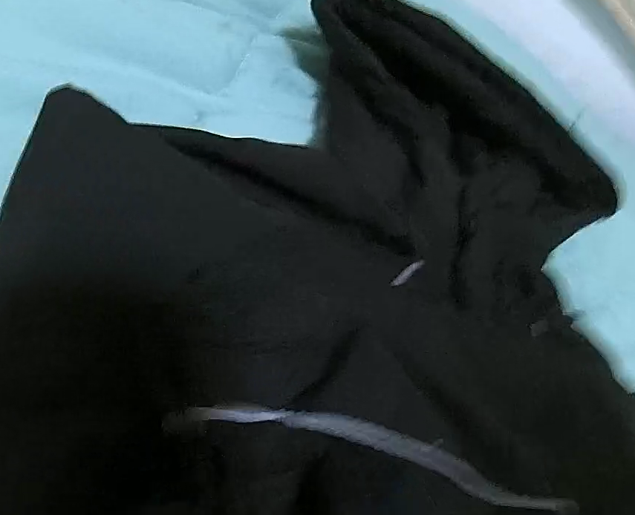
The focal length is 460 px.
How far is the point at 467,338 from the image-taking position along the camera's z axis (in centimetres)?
23.3

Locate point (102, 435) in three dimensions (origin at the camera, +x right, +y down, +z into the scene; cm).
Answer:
(-6.9, 5.5, 12.7)

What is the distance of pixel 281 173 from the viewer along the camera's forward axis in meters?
0.227

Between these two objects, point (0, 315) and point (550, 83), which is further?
point (550, 83)

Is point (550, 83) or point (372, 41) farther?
point (550, 83)

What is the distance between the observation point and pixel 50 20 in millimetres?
218

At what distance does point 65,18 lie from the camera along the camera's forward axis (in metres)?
0.225

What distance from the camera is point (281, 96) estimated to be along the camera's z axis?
29.8cm

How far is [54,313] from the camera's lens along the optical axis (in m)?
0.141

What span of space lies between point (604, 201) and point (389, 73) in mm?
213

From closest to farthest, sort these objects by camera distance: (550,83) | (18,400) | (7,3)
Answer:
(18,400), (7,3), (550,83)

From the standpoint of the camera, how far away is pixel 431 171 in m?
0.280

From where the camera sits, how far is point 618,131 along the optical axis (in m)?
0.694

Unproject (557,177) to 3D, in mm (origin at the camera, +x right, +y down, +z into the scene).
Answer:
(194, -72, 333)

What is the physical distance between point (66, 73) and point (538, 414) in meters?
0.325

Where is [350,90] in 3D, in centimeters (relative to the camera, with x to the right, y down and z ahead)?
(2.3, -11.1, 28.9)

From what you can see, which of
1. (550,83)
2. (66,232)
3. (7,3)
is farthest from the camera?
(550,83)

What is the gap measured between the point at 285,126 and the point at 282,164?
68 millimetres

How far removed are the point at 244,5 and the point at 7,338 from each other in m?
0.310

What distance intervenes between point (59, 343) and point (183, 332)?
0.148ft

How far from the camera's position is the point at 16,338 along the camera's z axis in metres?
0.131

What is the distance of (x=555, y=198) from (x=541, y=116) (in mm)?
69
